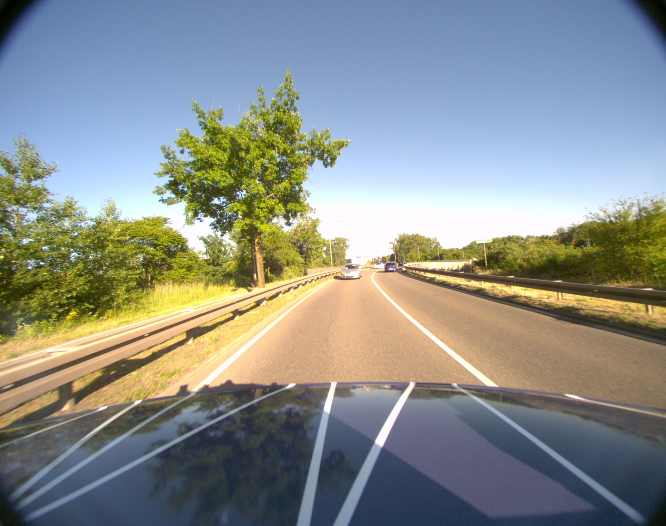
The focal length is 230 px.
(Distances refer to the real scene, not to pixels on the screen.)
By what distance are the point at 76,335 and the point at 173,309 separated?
3887mm

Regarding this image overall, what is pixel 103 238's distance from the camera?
1022 centimetres

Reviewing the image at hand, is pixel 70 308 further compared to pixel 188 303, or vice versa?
pixel 188 303

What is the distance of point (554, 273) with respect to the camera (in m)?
11.1

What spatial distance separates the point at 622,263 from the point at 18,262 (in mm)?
19023

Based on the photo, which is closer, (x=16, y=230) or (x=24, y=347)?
(x=24, y=347)

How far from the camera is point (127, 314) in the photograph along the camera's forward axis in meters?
9.30

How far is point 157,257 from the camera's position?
14455 millimetres

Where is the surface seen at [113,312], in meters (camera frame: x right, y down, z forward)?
(-9.27, 1.97, 9.80)

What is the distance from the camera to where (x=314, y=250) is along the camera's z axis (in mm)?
30239

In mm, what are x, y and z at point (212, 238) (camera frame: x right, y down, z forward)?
(-14647, -3260, 28038)

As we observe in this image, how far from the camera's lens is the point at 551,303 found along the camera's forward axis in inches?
279

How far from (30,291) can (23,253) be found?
1.56 metres

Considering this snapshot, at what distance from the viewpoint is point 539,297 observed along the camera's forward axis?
26.5 ft

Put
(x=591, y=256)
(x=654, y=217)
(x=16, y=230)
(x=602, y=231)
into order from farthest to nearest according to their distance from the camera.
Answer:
(x=591, y=256) > (x=602, y=231) > (x=654, y=217) > (x=16, y=230)

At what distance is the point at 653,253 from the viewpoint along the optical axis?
7.58 metres

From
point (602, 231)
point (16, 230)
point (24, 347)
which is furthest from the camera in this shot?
point (602, 231)

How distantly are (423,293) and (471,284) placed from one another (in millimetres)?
3186

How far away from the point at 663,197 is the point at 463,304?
6.51 meters

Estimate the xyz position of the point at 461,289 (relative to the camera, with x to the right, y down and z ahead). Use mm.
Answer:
(6203, 1176, 11444)

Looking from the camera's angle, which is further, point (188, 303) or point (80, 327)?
point (188, 303)

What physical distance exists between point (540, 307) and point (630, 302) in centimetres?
202

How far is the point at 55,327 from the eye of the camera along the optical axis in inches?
298
